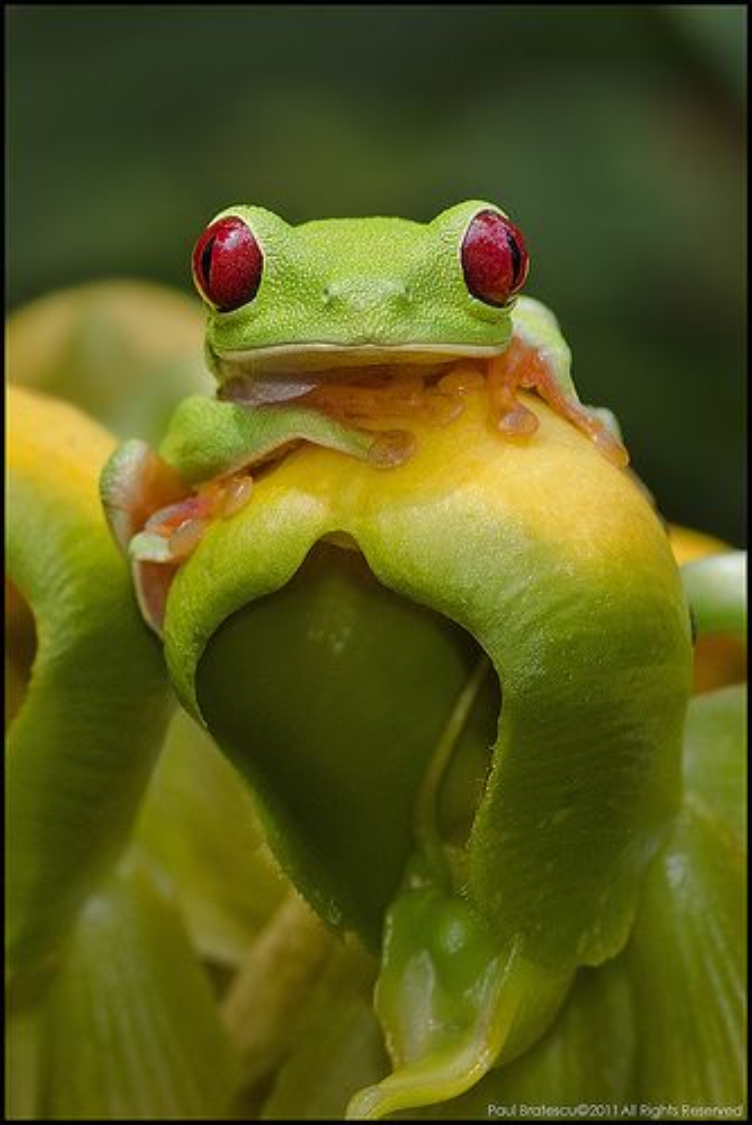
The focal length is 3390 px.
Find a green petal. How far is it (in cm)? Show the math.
Pixel: (534, 633)
Edge pixels: (255, 489), (656, 849)
Apparent size = sqrt((656 - 255)^2 + (849 - 489)^2) = 539 px
Actual size ≈ 2.9 cm
Distance = focal length * actual size / apparent size = 3390 * 2.9 / 539 = 18.2 cm
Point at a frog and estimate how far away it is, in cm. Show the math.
Pixel: (341, 363)
Edge pixels: (102, 480), (525, 273)
Apparent size = sqrt((525 - 102)^2 + (480 - 273)^2) = 471 px
Actual size ≈ 2.6 cm
Distance = focal length * actual size / apparent size = 3390 * 2.6 / 471 = 18.7 cm
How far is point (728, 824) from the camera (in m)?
0.211
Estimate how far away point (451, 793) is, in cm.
19.6
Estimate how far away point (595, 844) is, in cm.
19.3
